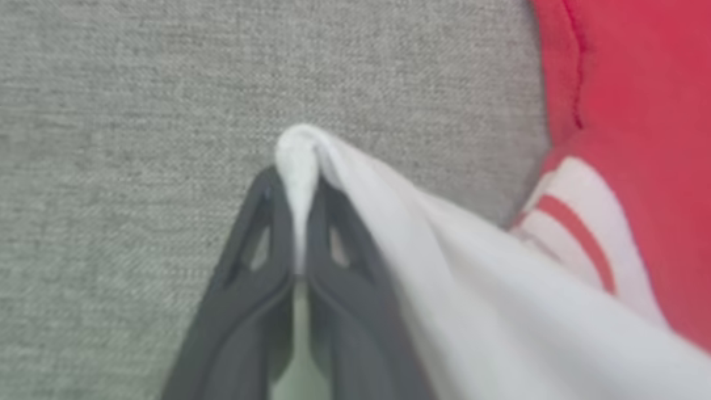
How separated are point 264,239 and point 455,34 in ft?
0.250

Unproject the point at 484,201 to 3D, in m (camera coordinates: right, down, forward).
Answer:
(0.025, 0.000, 0.128)

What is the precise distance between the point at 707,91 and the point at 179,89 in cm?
11.9

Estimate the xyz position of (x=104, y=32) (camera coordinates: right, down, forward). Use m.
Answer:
(-0.053, -0.035, 0.130)

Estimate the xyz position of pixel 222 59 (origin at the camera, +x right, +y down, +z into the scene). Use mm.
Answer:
(-28, -29, 131)

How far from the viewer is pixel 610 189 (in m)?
0.134

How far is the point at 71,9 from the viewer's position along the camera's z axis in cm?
13.0

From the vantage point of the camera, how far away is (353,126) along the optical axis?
130mm

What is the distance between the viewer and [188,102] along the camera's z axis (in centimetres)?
12.6

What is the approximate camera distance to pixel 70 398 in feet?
0.343

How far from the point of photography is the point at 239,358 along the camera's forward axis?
6.9 centimetres

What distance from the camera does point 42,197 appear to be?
0.115 m

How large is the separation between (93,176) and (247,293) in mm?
56

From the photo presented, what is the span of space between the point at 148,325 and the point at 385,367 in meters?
0.056

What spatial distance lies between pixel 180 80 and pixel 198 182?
0.076ft

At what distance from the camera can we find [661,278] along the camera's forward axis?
0.423 ft

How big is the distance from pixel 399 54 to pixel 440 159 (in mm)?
26

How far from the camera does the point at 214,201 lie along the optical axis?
0.392ft
